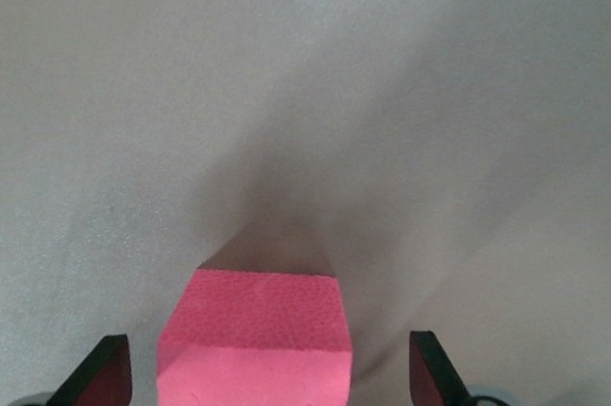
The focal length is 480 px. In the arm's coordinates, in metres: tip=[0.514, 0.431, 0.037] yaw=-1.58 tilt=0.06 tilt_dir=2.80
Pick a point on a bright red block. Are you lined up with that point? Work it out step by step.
Bright red block: pixel (252, 363)
Spot straight below the gripper: (270, 340)
Gap right in the picture ≈ -0.004 m
Gap up in the picture ≈ 0.006 m (as if seen from straight overhead; perspective puts the point's pixel below the landing spot)
Picture right, in the arm's axes = (cos(yaw), sin(yaw)) = (cos(-1.58), sin(-1.58)) = (-0.009, -1.000)
Picture up, in the arm's axes = (-sin(yaw), cos(yaw)) = (1.000, -0.009)
Move = gap right · picture right + gap up · picture up = -0.004 · (-0.009, -1.000) + 0.006 · (1.000, -0.009) = (0.006, 0.004) m
Goal = tip + move = (0.514, 0.431) + (0.006, 0.004) = (0.520, 0.435) m
Distance to move = √(0.006² + 0.004²) = 0.007 m
Lined up (within 0.02 m)? 0.007 < 0.02, so yes
